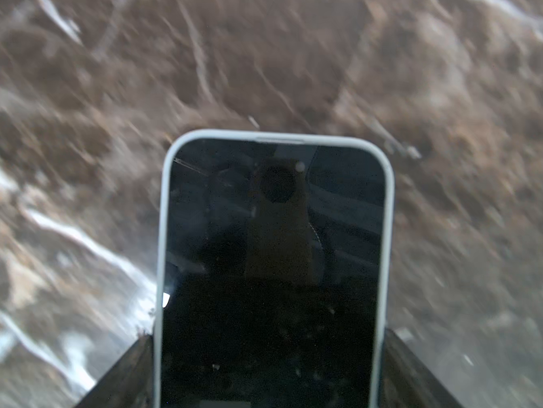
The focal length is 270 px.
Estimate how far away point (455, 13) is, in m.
0.097
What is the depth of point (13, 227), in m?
0.097
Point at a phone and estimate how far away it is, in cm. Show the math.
Location: (278, 205)
Edge pixels: (157, 281), (386, 293)
Size in the image = √((386 - 157)² + (293 - 281)²) = 229 px
Actual size ≈ 7.5 cm
Depth = focal length × actual size / size in the image = 270 × 7.5 / 229 = 8.8 cm
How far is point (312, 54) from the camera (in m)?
0.097
